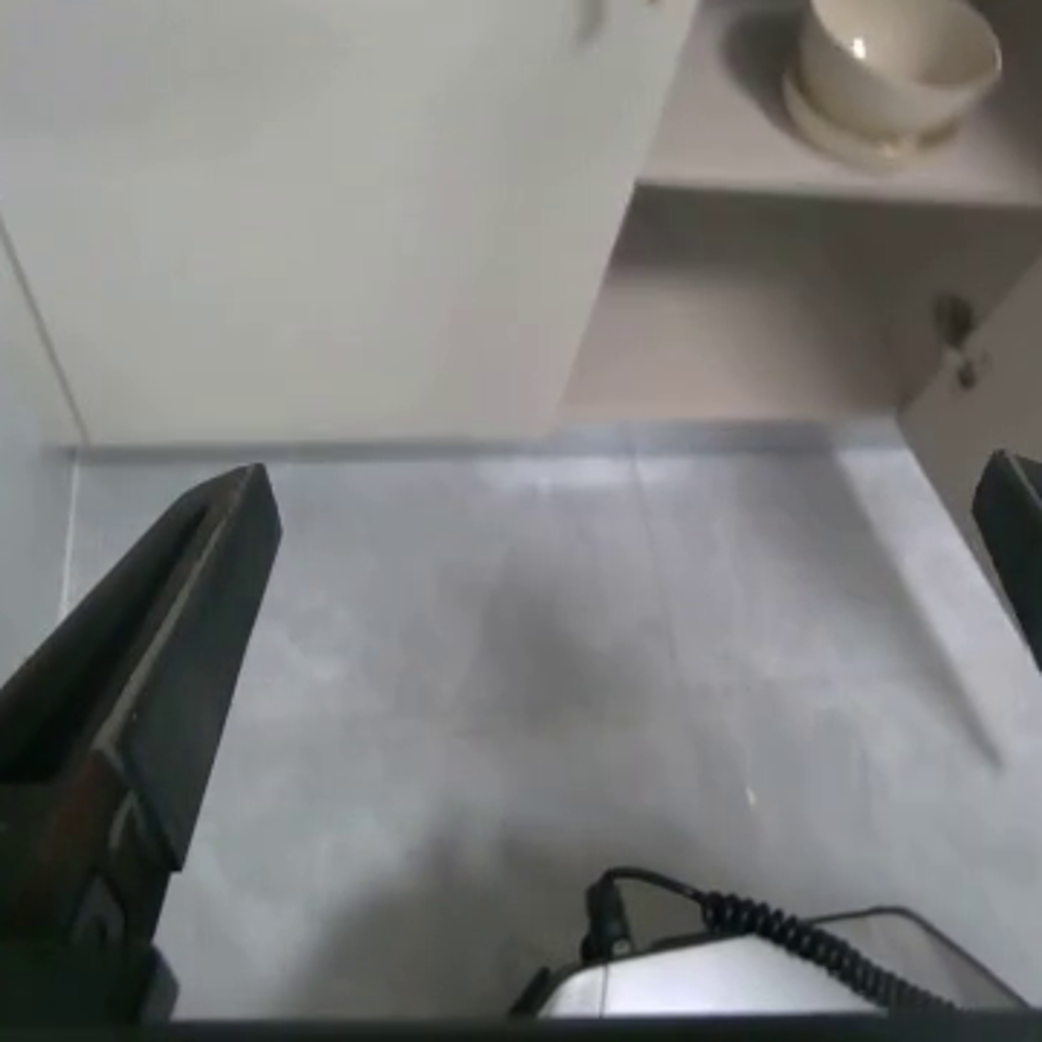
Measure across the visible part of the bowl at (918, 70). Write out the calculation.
Physical size: about 14.0 cm
Edges: (797, 70), (1000, 70)
Apparent size = 1000 - 797 = 203 px
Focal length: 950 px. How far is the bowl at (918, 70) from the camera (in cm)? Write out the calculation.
Distance = focal length * physical size / apparent size = 950 * 14.0 / 203 = 65.5 cm
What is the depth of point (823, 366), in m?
0.963
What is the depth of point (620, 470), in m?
1.003
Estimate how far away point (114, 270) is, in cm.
59.8
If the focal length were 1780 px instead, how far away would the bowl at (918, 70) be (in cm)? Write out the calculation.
Distance = focal length * physical size / apparent size = 1780 * 14.0 / 203 = 122.8 cm
